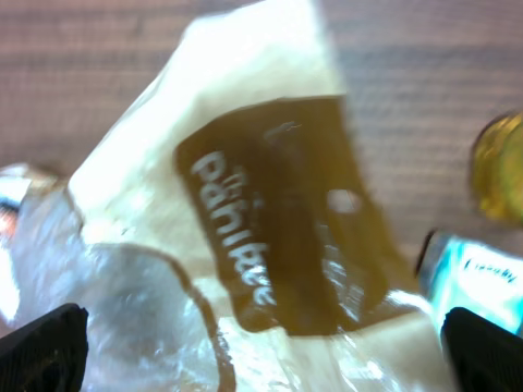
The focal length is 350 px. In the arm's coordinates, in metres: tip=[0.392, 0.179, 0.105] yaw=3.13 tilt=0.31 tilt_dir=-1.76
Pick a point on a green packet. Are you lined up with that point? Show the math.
Green packet: at (476, 278)
Going straight down, the gripper lands at: (263, 231)
Error right in the image ≈ 0.110 m
Error up in the image ≈ -0.019 m
Image right, in the arm's axes = (cos(yaw), sin(yaw)) = (cos(3.13), sin(3.13)) = (-1.000, 0.012)
Image up, in the arm's axes = (-sin(yaw), cos(yaw)) = (-0.012, -1.000)
Move = error right × image right + error up × image up = 0.110 × (-1.000, 0.012) + (-0.019) × (-0.012, -1.000) = (-0.110, 0.020) m
Target = tip + move = (0.392, 0.179) + (-0.110, 0.020) = (0.282, 0.199) m
Distance to move = √((-0.110)² + 0.020²) = 0.112 m
Lined up (within 0.02 m)? 0.112 ≥ 0.02, so no
